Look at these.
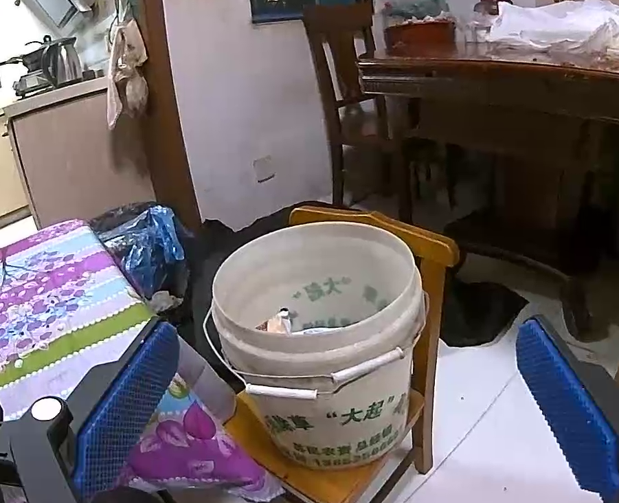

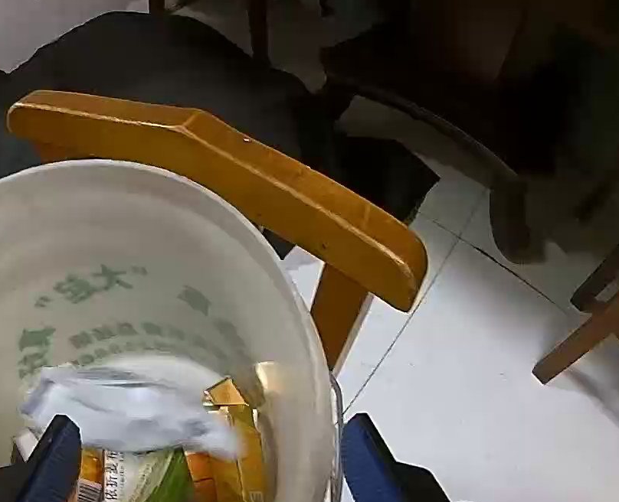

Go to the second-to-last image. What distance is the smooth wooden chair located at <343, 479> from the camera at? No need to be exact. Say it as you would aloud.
Five hundred seventy-seven millimetres
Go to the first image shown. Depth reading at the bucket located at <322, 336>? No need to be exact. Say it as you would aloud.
Four hundred twenty-four millimetres
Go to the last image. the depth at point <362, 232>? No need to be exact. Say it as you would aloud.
Two hundred seventeen millimetres
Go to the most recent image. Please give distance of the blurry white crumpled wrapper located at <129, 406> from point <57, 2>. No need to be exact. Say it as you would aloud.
One thousand one hundred eighty-six millimetres
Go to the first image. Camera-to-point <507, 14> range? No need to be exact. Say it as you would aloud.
One thousand one hundred thirty-nine millimetres
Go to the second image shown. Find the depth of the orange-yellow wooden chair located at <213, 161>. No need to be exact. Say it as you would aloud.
Two hundred thirty-seven millimetres
